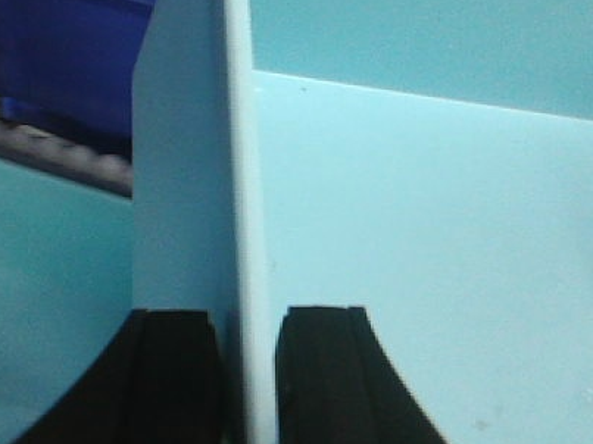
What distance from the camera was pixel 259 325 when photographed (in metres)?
0.10

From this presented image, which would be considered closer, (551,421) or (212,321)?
(212,321)

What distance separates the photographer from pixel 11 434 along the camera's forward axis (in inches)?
16.25

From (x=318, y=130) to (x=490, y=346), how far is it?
8.2cm

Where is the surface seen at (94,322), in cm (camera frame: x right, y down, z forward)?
(-13.0, 6.5, 47.0)

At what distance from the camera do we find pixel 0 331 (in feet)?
1.49

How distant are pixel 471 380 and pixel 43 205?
314 millimetres

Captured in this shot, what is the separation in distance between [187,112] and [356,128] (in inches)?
4.24

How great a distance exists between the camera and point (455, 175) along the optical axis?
0.25m

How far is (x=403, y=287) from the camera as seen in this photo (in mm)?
220

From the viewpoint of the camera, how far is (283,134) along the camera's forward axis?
0.23 m

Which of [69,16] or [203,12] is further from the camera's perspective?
[69,16]

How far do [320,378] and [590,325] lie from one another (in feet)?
0.60

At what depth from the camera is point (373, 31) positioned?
224 millimetres

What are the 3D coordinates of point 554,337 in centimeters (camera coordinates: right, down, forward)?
(7.9, 3.5, 24.0)

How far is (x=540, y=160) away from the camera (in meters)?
0.27

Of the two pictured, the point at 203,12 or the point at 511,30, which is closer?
the point at 203,12

